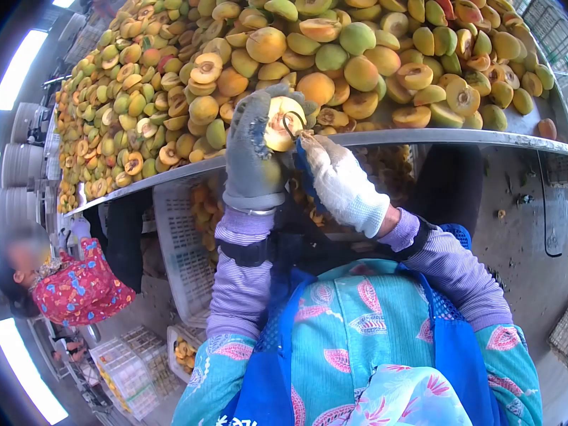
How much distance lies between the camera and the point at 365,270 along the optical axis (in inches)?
12.68

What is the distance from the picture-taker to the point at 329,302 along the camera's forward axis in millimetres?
228

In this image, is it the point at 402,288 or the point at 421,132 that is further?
the point at 421,132

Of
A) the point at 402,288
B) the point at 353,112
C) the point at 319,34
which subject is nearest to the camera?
the point at 402,288

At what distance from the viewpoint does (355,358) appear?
0.554 feet

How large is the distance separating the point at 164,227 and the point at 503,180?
51.32 inches

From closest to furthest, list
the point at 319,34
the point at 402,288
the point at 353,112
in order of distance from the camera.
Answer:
the point at 402,288
the point at 319,34
the point at 353,112

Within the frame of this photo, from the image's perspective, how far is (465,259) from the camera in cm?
19.8

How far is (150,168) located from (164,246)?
0.311m

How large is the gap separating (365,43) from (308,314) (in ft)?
1.231

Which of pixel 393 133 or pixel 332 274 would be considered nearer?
pixel 393 133

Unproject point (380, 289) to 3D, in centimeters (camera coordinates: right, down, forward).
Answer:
(10.9, 8.8, 22.2)

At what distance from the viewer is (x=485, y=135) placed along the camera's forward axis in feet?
0.703

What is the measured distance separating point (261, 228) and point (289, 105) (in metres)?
0.153

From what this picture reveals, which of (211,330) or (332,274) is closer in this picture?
(211,330)

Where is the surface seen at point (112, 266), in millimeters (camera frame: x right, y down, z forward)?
(-737, 217, 689)

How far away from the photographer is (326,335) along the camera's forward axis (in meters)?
0.195

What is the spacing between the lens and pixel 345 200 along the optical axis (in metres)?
0.214

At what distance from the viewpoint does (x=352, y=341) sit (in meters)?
0.184

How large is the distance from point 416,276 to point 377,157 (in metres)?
0.327

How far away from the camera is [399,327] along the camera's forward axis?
17.5 centimetres

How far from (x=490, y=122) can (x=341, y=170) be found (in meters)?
0.327

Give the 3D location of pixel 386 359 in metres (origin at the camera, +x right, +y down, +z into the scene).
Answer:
(0.093, 0.138, 0.154)
